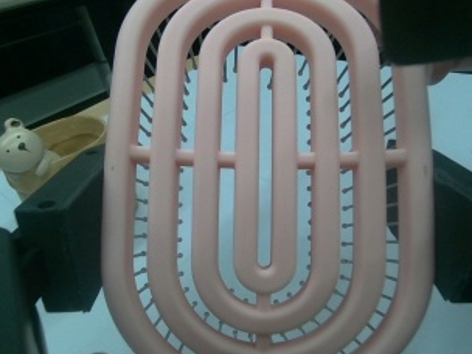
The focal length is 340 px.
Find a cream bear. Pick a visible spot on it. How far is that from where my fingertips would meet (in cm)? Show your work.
Where the fingertips would meet: pixel (254, 169), depth ≈ 10.8 cm
Cream bear: pixel (20, 156), depth ≈ 20.0 cm
Forward = object depth − fingertip depth = 20.0 − 10.8 = 9.2 cm
Right of the fingertips ≈ -13.5 cm
Down from the fingertips ≈ -1.2 cm
Distance = √(forward² + right² + down²) = √(9.2² + (-13.5)² + (-1.2)²) = 16.4 cm
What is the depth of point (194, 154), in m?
0.071
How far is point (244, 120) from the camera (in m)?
0.075
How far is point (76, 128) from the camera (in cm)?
27.2
